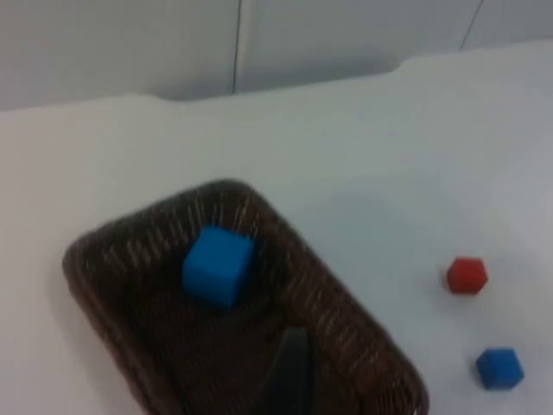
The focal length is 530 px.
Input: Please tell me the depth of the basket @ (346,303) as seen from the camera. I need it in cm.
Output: Depth: 45.5 cm.
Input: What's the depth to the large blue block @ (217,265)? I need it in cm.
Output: It's about 46.6 cm away.
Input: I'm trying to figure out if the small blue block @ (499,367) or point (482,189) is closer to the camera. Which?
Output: The small blue block @ (499,367) sits closer.
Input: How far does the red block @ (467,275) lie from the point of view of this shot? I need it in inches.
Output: About 21.5 in.
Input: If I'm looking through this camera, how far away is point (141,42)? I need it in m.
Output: That's 0.653 m.
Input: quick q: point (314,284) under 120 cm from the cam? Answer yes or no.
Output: Yes
